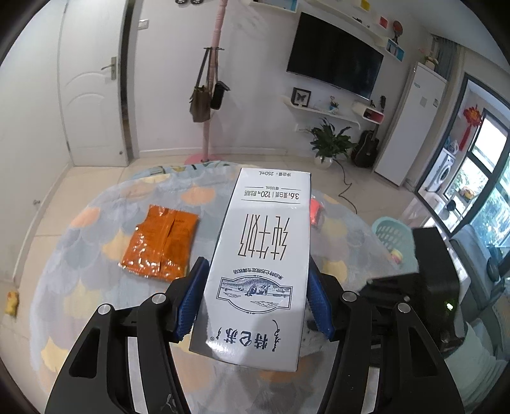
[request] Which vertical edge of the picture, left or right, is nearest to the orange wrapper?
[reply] left
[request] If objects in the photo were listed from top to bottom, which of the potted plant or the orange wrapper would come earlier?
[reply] the potted plant
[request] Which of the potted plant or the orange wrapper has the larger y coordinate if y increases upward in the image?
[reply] the potted plant
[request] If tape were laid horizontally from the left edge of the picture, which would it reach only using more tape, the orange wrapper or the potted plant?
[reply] the potted plant
